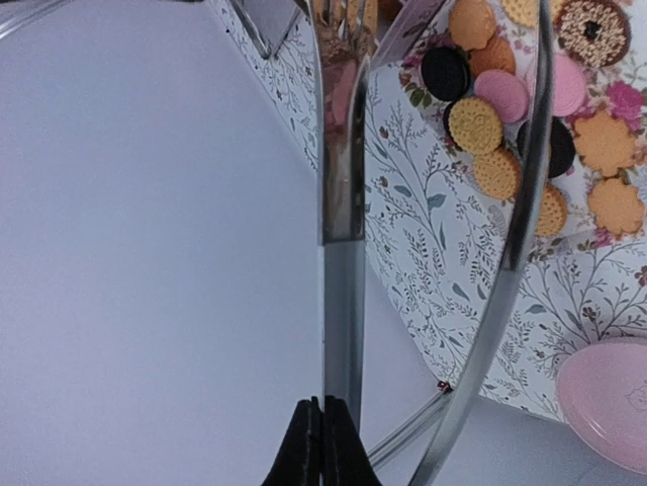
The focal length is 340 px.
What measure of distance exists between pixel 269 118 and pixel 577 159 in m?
0.531

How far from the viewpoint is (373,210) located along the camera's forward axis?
0.498m

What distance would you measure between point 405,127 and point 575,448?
50.2 centimetres

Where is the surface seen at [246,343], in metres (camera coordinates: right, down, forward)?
(-0.126, 0.177, 0.554)

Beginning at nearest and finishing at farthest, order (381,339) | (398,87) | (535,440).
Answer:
(398,87)
(535,440)
(381,339)

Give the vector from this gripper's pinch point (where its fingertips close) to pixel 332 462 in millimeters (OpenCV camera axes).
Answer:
(2, -2, -27)

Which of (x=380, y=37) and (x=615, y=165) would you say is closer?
(x=615, y=165)

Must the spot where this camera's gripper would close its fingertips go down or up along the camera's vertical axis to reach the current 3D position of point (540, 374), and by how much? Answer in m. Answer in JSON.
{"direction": "down", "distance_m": 0.115}

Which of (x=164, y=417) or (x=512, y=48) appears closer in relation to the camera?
(x=512, y=48)

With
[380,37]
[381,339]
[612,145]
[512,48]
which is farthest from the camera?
[381,339]

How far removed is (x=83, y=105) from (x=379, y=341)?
0.720 metres

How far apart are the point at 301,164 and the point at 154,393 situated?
1.585 feet

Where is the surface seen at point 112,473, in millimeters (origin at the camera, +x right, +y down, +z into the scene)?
(-380, 428, 449)

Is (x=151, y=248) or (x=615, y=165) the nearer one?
(x=615, y=165)

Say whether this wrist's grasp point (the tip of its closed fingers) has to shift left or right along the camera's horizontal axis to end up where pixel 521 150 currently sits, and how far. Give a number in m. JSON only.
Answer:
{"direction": "right", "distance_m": 0.150}

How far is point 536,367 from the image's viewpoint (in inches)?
13.53

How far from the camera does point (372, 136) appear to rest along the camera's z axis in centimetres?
40.3

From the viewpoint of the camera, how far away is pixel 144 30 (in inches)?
22.04

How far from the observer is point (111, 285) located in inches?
19.76

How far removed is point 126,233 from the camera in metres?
0.520

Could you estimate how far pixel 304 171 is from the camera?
62.0 cm

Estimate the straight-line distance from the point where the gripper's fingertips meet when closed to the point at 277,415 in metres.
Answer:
0.533

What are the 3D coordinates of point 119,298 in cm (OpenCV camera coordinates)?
(-33.5, 9.9, 50.3)

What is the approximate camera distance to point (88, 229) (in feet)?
1.638

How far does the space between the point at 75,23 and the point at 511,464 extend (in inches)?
45.70

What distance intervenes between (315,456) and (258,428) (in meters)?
0.561

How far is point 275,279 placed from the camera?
582 millimetres
